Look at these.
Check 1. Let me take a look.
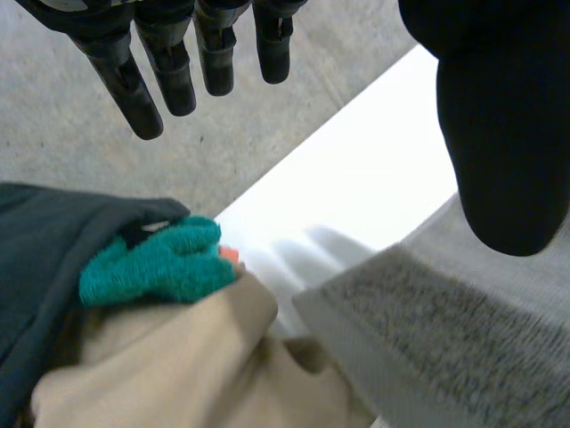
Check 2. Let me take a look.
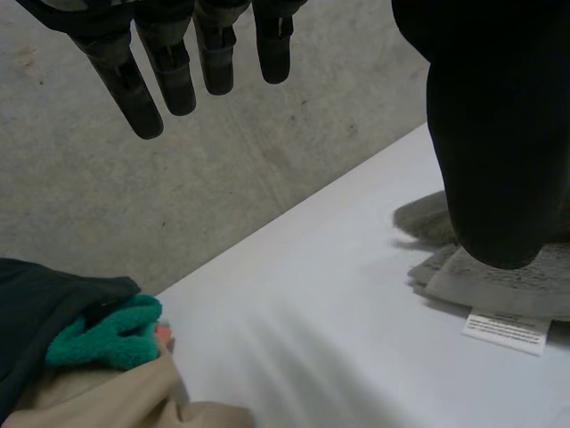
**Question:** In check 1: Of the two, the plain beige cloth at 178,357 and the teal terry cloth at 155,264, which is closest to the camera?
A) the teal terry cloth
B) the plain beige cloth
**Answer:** B) the plain beige cloth

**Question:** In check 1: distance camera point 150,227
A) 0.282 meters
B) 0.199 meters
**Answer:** A) 0.282 meters

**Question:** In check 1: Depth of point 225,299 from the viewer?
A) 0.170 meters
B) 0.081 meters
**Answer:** A) 0.170 meters

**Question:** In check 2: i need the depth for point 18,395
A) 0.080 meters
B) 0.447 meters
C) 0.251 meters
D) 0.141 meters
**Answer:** C) 0.251 meters

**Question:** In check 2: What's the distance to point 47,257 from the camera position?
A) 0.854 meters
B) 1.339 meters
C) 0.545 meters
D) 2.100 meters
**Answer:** C) 0.545 meters

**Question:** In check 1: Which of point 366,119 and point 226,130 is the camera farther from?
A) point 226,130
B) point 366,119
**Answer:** A) point 226,130

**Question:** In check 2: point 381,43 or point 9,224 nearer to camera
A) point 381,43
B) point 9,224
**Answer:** B) point 9,224

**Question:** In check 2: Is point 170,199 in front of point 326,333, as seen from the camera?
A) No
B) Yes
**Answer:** A) No

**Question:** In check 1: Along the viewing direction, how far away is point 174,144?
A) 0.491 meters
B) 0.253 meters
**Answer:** A) 0.491 meters

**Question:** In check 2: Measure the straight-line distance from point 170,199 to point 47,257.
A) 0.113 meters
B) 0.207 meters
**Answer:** B) 0.207 meters

